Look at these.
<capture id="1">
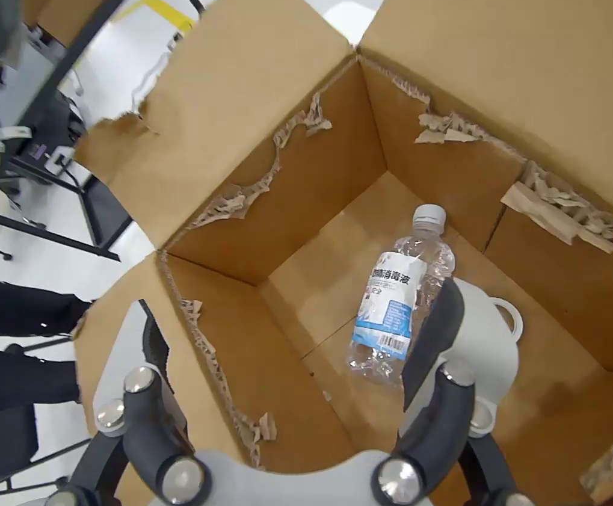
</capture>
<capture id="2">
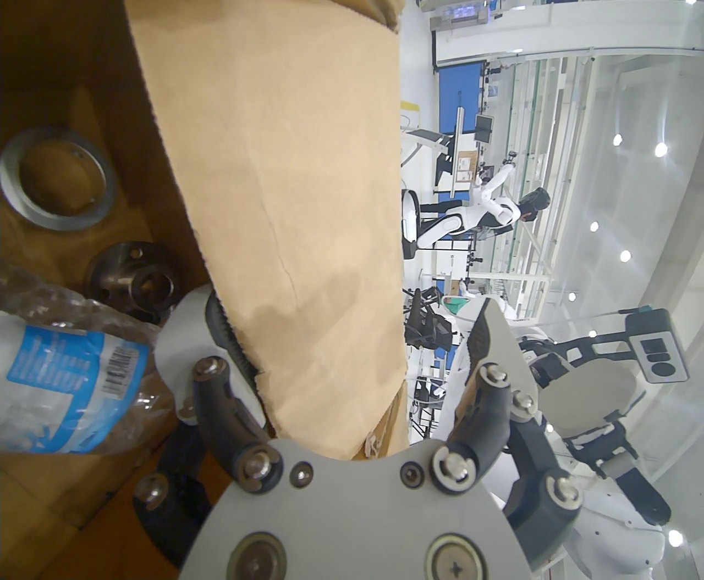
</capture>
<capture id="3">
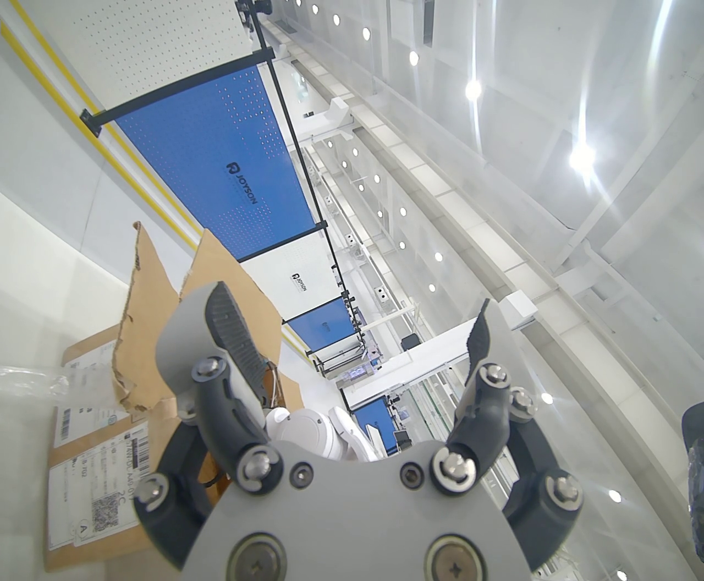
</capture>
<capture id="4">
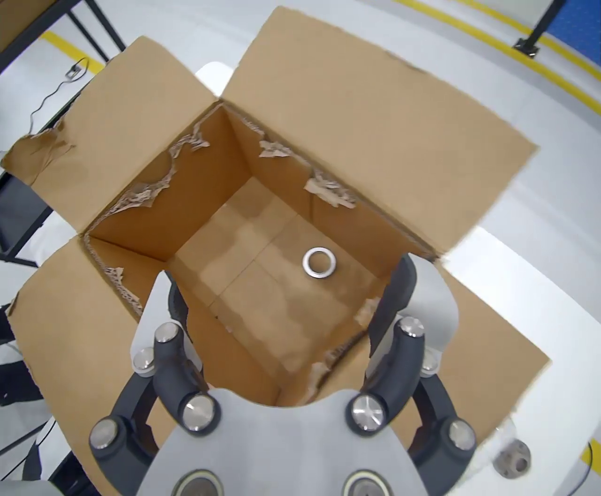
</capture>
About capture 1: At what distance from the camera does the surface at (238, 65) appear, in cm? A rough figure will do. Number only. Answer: 25
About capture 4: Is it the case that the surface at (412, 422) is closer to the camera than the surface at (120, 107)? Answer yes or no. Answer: Yes.
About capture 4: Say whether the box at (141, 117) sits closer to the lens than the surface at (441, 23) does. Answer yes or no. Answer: Yes.
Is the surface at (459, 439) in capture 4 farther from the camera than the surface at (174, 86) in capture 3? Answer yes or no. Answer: No.
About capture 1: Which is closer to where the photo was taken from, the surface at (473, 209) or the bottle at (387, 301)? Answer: surface at (473, 209)
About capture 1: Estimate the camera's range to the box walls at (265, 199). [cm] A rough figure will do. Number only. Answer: 29
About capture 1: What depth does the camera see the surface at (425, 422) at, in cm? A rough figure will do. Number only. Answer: 6
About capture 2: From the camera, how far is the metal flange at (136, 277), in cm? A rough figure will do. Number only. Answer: 15
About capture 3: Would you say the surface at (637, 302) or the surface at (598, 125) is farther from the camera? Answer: surface at (637, 302)
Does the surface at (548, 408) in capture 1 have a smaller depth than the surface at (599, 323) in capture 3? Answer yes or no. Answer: Yes.
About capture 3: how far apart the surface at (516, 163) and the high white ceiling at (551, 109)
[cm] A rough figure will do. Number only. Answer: 159
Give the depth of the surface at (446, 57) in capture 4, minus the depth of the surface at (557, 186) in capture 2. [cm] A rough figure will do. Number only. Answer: -504
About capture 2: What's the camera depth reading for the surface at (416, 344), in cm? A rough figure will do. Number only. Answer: 287
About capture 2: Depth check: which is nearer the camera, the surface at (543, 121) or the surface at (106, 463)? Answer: surface at (106, 463)
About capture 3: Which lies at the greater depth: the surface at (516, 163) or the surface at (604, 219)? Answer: surface at (516, 163)
